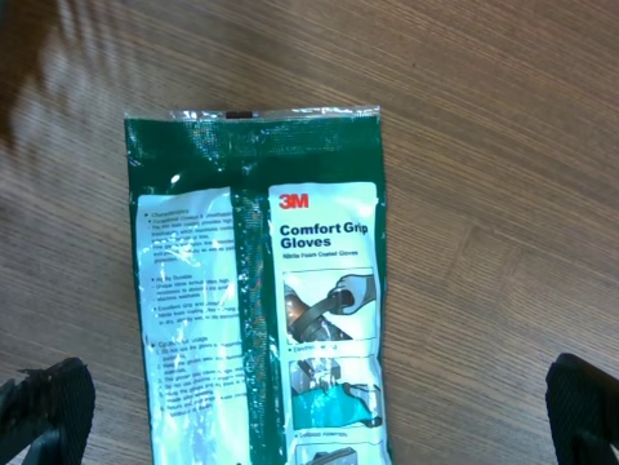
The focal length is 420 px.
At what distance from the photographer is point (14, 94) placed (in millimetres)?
234

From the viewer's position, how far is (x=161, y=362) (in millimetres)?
220

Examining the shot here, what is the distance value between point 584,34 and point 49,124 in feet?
1.112

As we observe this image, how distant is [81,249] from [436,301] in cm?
20.4

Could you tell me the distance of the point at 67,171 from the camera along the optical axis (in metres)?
0.235

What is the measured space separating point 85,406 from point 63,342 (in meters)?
0.162

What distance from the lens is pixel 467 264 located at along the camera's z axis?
25.4 cm

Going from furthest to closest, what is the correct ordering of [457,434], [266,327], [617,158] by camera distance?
[617,158], [457,434], [266,327]

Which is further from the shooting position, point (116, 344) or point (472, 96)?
point (472, 96)

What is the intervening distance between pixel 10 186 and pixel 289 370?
180mm

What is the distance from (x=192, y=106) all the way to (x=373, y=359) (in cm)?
17.5

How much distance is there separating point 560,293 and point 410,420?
0.408 feet

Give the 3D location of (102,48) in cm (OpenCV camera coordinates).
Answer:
(-11.7, -10.4, 24.1)

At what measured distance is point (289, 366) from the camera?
0.738 ft

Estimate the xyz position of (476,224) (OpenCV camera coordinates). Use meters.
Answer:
(0.104, -0.005, 0.255)

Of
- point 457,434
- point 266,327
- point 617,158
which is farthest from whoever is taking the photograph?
point 617,158

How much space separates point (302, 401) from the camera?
8.88 inches

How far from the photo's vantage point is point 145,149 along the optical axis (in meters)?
0.232

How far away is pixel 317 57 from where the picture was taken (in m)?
0.252

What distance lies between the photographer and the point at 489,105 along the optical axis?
261mm

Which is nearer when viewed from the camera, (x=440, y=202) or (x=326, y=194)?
(x=326, y=194)

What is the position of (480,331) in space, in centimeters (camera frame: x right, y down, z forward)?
(10.5, 6.1, 25.2)

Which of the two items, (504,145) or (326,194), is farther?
(504,145)
